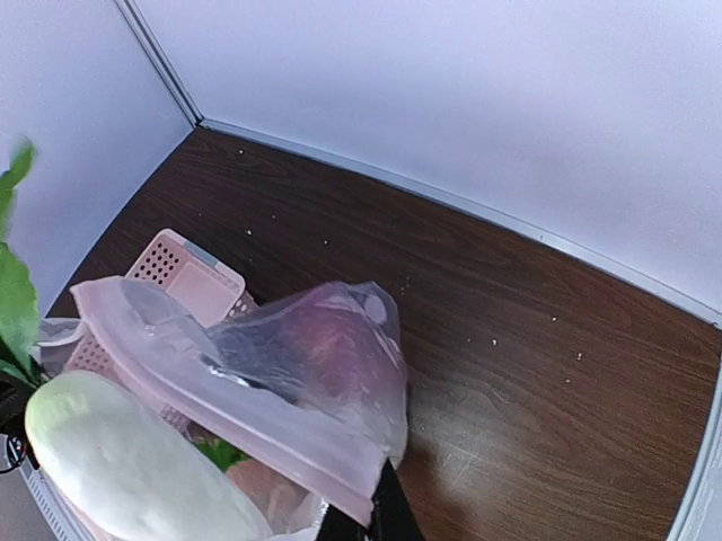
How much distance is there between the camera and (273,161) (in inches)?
26.83

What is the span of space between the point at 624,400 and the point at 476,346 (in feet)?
0.679

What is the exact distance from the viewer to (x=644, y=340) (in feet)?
1.328

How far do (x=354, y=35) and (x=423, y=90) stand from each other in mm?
113

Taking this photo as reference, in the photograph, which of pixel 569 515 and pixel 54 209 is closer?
pixel 569 515

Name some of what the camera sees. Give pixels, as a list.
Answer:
- zipper strip (226, 397)

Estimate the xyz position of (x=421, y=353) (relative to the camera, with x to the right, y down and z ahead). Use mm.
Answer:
(67, 105, 461)

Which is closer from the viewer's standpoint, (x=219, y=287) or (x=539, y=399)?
(x=539, y=399)

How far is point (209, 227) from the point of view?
631mm

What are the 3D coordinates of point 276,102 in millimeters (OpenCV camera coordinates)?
(-160, -297, 628)

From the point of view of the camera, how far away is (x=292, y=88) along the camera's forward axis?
576 mm

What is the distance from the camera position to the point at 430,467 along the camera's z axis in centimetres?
39.2

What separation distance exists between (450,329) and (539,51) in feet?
1.111

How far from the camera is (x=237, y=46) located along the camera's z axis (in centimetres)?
54.8

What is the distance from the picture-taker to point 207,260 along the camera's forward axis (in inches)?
19.16

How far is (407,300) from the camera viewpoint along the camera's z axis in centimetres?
49.9

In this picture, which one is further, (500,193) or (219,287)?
(219,287)

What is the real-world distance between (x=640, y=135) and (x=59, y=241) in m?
1.019
